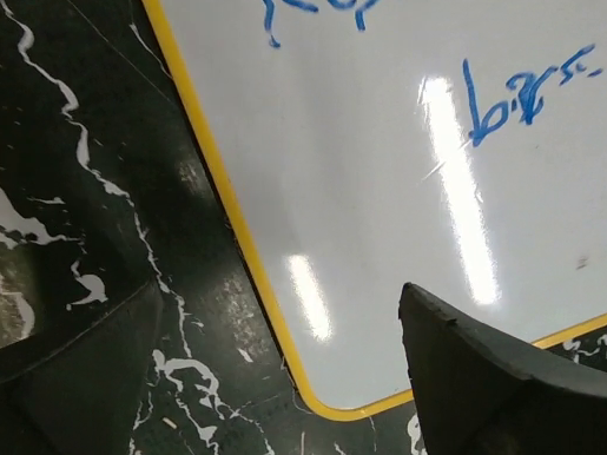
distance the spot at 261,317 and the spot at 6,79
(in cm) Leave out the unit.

13.6

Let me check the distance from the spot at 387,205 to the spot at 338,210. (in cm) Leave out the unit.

2.1

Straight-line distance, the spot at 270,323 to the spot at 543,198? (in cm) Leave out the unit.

13.6

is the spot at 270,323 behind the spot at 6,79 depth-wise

Yes.

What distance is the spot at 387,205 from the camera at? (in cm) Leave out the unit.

20.0

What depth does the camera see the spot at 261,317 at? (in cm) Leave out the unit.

20.9

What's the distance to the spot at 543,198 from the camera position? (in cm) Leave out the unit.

21.1

